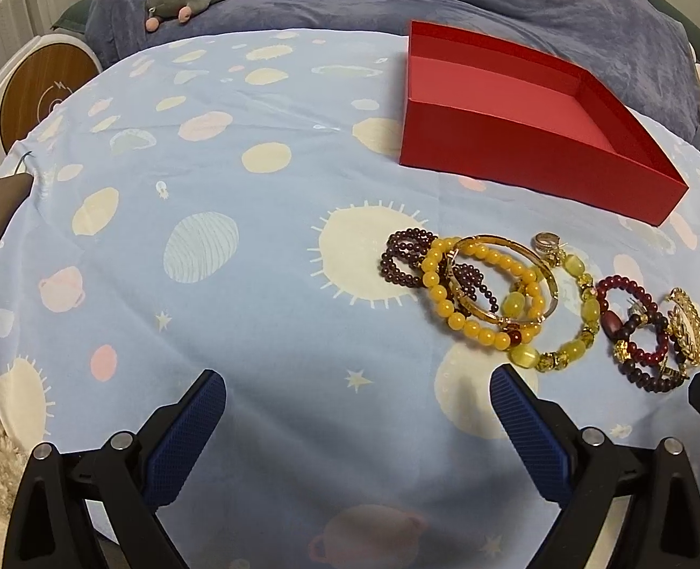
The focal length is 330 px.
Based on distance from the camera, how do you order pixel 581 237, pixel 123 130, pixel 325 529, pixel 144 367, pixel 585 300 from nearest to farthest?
1. pixel 325 529
2. pixel 144 367
3. pixel 585 300
4. pixel 581 237
5. pixel 123 130

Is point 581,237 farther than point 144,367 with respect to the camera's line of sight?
Yes

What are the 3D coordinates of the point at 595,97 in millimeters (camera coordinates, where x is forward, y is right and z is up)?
(268, 296, 223)

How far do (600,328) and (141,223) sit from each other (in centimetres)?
28.0

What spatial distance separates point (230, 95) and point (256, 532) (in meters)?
0.329

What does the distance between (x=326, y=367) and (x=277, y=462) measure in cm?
4.5

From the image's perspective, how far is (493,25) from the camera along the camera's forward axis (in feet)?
2.148

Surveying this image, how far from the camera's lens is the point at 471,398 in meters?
0.128

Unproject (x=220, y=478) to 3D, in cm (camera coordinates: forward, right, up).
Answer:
(10.8, -5.1, -7.7)

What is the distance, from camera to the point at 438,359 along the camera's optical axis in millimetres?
138

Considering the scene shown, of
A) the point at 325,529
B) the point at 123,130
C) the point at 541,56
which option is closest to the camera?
the point at 325,529

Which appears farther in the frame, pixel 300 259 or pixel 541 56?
pixel 541 56

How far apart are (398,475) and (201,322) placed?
0.357ft

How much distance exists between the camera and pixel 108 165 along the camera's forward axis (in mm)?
211

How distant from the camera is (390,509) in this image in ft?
0.341

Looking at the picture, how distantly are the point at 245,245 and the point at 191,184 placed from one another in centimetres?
7.2

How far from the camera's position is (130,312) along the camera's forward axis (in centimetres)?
14.5

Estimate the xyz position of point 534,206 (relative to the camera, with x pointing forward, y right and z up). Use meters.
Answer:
(0.190, 0.122, 0.050)

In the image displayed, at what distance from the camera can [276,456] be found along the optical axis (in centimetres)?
11.4

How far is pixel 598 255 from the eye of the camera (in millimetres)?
172

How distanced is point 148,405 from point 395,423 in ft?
0.355

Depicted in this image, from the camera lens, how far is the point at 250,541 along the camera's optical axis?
0.094 metres

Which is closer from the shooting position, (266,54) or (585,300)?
(585,300)
